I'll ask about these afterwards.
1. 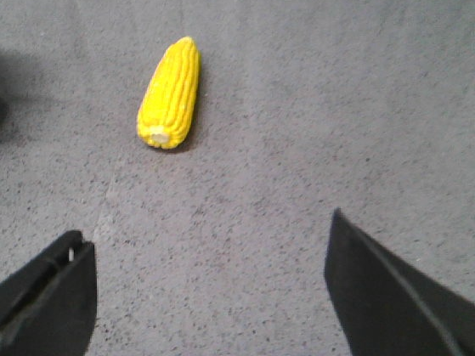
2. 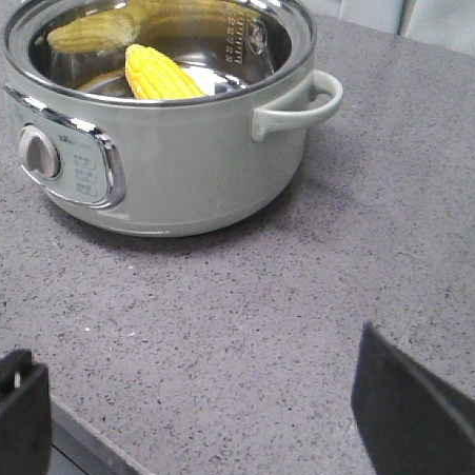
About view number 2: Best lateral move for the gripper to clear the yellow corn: right.
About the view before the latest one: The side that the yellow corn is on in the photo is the left.
